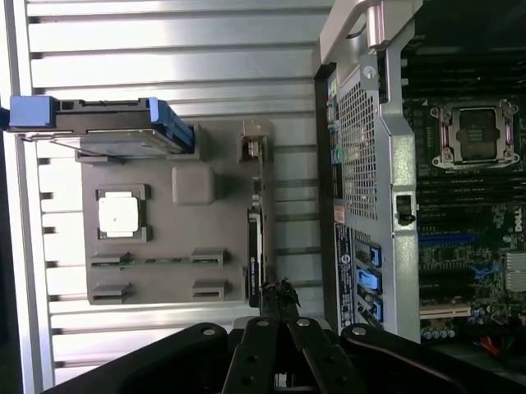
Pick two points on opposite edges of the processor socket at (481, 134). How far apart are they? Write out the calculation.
Physical size ≈ 8.5 cm
Opposite edges: (440, 136), (513, 134)
Apparent size = √((513 − 440)² + (136 − 134)²) = 73 px
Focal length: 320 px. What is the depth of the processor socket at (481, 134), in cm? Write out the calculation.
Distance from the camera = focal length × physical size ÷ apparent size = 320 × 8.5 ÷ 73 = 37.3 cm
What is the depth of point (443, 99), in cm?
35.8
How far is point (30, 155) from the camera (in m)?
0.370
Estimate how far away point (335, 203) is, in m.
0.350
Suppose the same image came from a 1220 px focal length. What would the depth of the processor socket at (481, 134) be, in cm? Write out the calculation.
Distance from the camera = focal length × physical size ÷ apparent size = 1220 × 8.5 ÷ 73 = 142.1 cm
